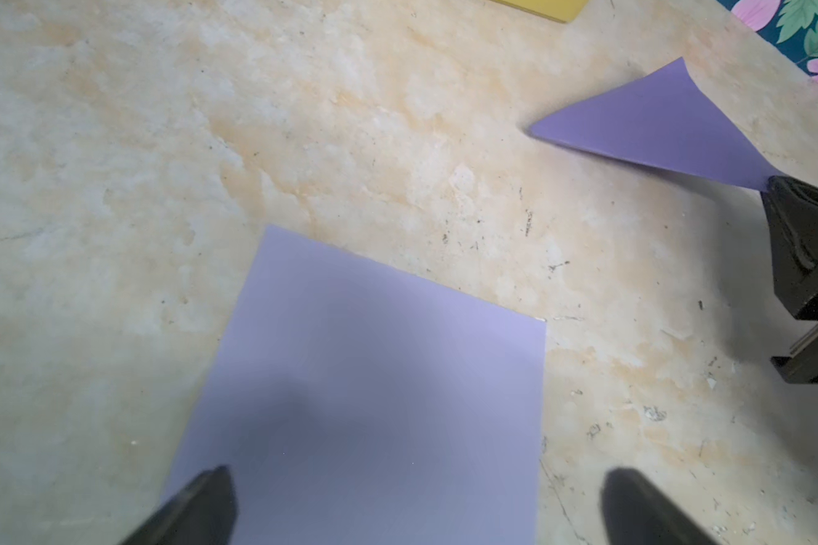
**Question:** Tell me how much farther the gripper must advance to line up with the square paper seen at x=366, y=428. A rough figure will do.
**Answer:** 6 cm

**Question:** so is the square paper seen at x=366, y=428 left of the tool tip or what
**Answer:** yes

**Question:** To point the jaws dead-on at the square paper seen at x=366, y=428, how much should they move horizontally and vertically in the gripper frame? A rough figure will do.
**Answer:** left by 2 cm, then down by 5 cm

